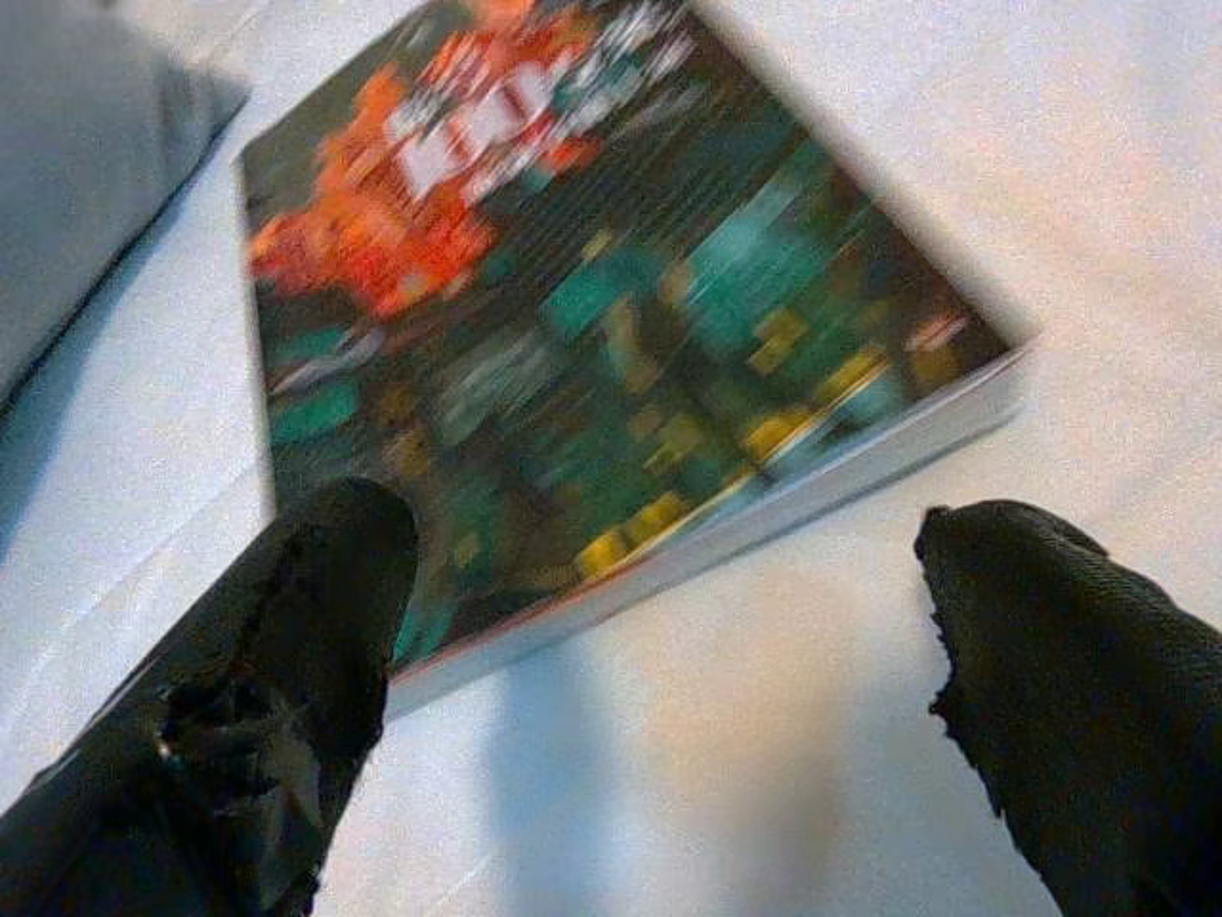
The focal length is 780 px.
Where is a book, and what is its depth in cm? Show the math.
Location: (571, 325)
Endpoints: (265, 429), (840, 154)
Size in the image = √((840 − 265)² + (429 − 154)²) = 637 px
Physical size ≈ 14.4 cm
Depth = focal length × physical size ÷ size in the image = 780 × 14.4 ÷ 637 = 17.6 cm
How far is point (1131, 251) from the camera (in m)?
0.139
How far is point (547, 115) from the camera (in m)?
0.197
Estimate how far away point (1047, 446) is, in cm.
12.8
